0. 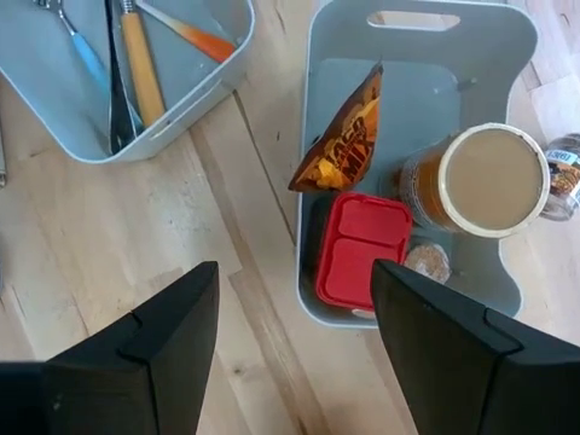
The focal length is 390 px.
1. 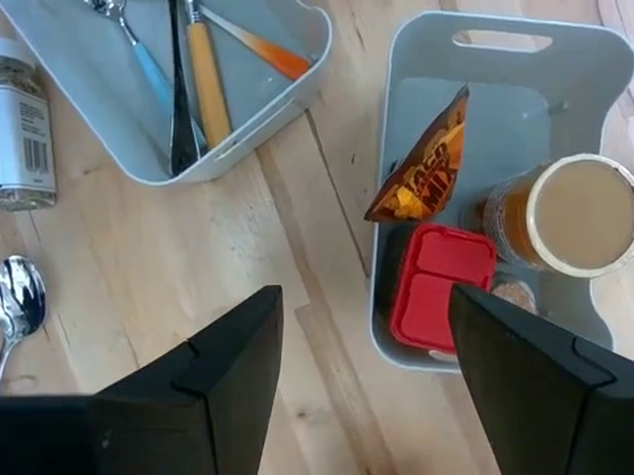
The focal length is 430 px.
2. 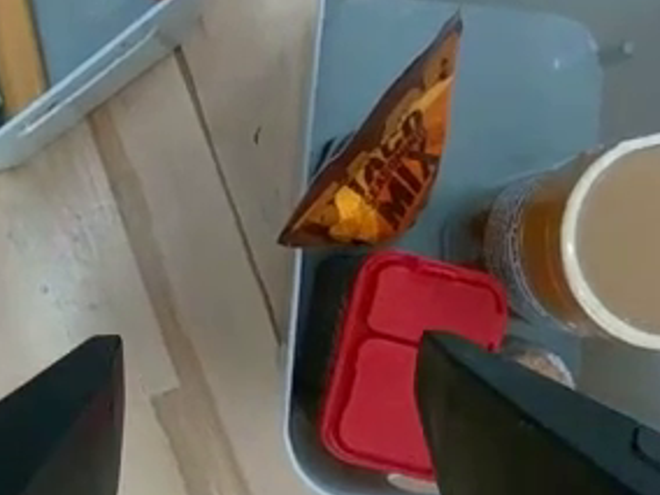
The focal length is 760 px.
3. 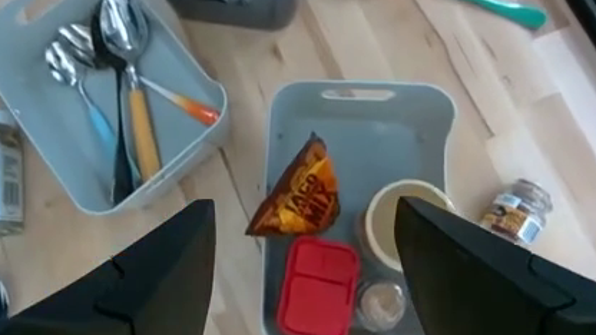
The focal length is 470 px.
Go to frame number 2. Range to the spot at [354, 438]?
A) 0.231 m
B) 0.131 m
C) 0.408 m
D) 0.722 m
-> A) 0.231 m
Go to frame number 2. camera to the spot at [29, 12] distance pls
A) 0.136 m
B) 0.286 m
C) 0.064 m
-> B) 0.286 m
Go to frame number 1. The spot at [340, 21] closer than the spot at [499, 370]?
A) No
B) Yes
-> A) No
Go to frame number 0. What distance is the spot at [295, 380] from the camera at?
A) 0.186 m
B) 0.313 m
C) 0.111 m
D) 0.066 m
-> B) 0.313 m
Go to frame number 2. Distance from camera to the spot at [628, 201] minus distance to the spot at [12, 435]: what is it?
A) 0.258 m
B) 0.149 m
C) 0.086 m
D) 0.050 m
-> B) 0.149 m
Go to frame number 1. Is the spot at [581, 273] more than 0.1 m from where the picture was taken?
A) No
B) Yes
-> B) Yes
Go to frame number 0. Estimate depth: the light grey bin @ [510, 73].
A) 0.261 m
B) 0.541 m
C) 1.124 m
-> A) 0.261 m
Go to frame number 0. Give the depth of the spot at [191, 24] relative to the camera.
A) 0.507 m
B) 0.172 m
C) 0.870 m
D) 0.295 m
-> D) 0.295 m
